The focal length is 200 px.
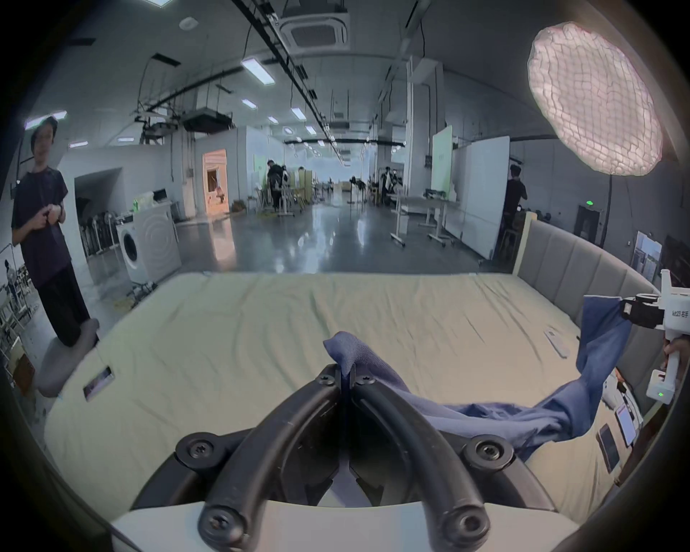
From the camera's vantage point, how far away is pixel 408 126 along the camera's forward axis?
4.636 metres

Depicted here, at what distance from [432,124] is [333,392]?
6.471 metres

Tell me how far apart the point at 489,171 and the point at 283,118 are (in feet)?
21.862

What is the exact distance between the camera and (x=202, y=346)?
18.78 inches

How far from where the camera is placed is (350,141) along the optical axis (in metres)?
5.842

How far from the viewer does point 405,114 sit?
16.721 ft

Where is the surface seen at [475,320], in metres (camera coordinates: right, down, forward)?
(0.462, 0.153, 0.622)

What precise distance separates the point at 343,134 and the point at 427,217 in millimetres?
4406

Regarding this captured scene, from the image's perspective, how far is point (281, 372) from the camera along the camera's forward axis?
43.6 cm

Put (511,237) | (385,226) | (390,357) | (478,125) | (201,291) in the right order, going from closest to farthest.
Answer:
1. (390,357)
2. (201,291)
3. (511,237)
4. (385,226)
5. (478,125)

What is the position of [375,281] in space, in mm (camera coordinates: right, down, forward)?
(130, 21, 878)

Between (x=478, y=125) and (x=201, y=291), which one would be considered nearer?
(x=201, y=291)

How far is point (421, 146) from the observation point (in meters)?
4.625

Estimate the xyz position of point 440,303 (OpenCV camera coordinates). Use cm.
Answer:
(36.2, 10.1, 72.4)

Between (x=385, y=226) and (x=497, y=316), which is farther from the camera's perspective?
(x=385, y=226)

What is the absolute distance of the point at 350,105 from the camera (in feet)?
18.064

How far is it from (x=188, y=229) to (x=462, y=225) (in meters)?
6.346

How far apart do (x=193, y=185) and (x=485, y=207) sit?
827.4 centimetres

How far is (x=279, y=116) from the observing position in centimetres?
541.5

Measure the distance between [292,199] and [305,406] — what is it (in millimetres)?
6200

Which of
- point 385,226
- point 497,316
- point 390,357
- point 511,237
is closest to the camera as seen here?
point 390,357

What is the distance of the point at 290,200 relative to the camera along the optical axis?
217.83 inches

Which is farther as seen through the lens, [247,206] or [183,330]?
[247,206]
